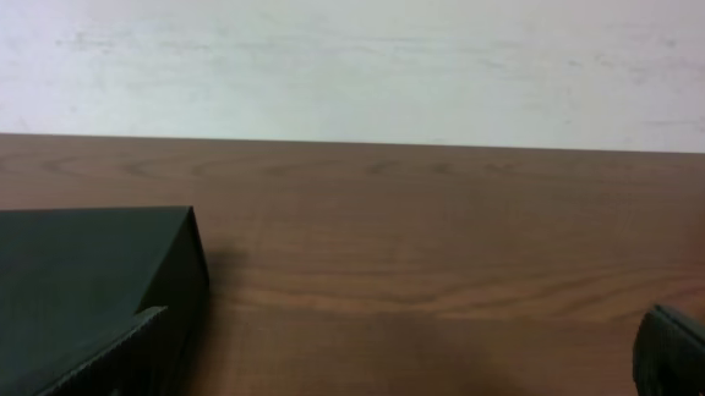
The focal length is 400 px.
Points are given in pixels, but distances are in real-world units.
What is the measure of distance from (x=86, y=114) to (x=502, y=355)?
2.214 feet

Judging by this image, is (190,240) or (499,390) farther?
(190,240)

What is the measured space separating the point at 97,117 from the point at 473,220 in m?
0.589

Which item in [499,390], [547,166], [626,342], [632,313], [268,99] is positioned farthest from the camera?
[268,99]

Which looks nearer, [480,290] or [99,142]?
[480,290]

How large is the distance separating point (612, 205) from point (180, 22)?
1.998 feet

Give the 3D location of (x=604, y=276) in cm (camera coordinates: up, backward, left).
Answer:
(-7.3, -35.8, -23.2)

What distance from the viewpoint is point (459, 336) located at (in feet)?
0.986

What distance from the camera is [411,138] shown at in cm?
61.2

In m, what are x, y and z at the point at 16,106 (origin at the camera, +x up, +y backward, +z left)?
(0.143, -0.630, 0.527)

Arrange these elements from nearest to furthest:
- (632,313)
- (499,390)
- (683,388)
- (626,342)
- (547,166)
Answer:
(683,388) → (499,390) → (626,342) → (632,313) → (547,166)

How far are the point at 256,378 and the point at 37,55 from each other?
60.4cm

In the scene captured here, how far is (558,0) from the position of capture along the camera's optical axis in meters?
0.501

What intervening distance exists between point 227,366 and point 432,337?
150 millimetres

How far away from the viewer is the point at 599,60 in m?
0.534

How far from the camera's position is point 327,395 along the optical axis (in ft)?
0.854

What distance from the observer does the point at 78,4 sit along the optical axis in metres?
0.546

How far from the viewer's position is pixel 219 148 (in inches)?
23.30

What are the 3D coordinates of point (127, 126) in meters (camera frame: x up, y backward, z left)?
(0.114, -0.634, 0.355)

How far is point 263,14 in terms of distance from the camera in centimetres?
53.5

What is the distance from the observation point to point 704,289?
34.5cm

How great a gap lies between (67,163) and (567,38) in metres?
0.698

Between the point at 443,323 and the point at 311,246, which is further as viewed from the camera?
the point at 311,246
